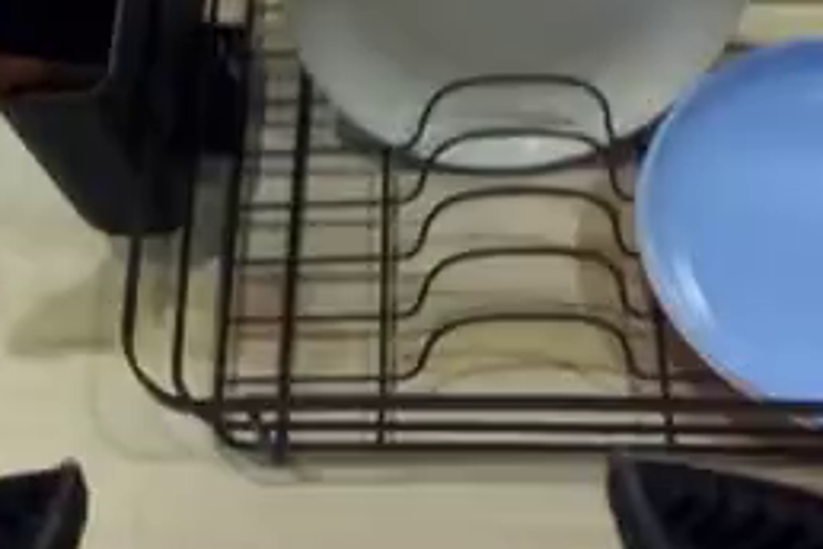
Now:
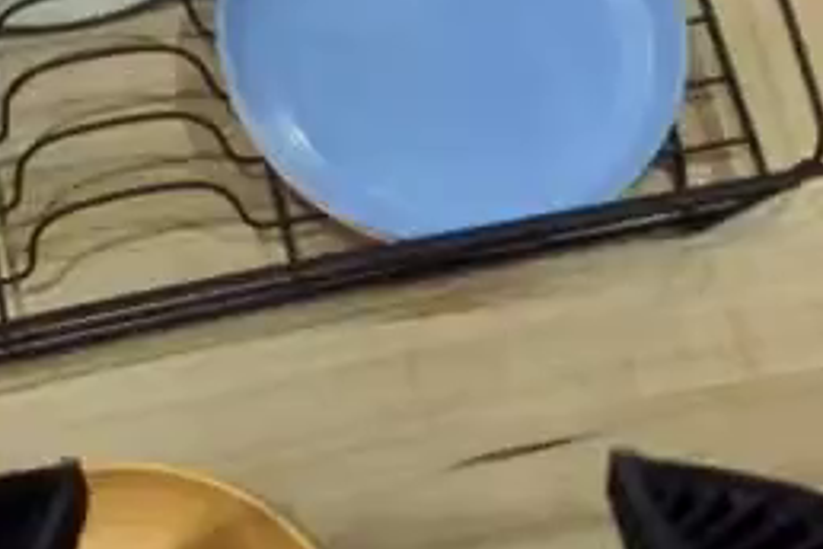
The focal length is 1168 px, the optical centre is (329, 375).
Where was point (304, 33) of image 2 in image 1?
[718, 207]
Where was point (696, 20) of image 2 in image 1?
out of view
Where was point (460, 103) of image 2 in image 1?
out of view
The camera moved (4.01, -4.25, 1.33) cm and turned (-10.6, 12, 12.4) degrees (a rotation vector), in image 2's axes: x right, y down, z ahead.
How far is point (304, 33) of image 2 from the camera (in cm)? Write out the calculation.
Match in image 1: (718, 207)
Lens distortion: small
With the camera's turn undone = (718, 207) rotated by (10.6, -12, -12.4) degrees = (406, -64)
Disparity in x = 406 − 304 = 102 px
Pixels from centre = 406 − 329 = 77 px
Depth = (focal length × move right − pixels from centre × move ahead) / disparity = (1168 × 4.01 − 77 × 1.33) / 102 = (4683.68 − 102.41) / 102 = 4581.27 / 102 = 44.9 cm
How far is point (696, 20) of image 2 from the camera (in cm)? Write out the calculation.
Match in image 1: out of view, so can't triangulate
Depth by eye ≈ 49.4 cm
